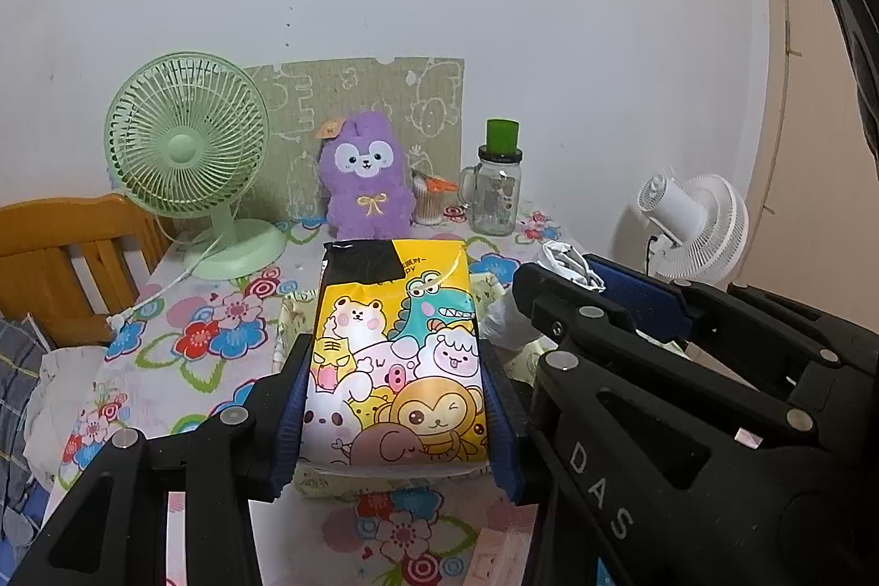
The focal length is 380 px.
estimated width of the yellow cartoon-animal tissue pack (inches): 1.8
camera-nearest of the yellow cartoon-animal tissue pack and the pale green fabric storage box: yellow cartoon-animal tissue pack
